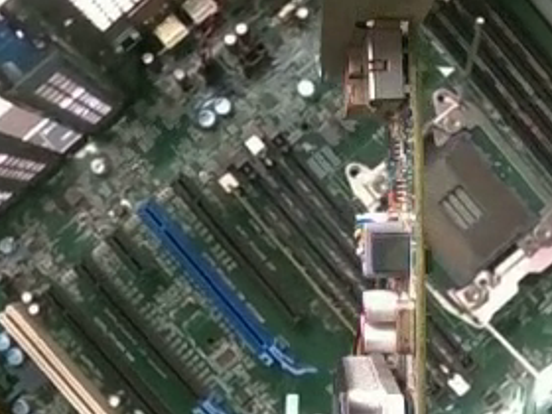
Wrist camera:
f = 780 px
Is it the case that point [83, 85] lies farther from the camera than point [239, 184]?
no
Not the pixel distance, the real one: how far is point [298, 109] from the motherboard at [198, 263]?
That's roughly 89 millimetres.
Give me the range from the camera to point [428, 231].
It's 377 millimetres away.
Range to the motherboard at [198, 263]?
371 millimetres from the camera.
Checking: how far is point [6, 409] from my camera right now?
Roughly 378 millimetres.
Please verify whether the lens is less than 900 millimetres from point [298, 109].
yes
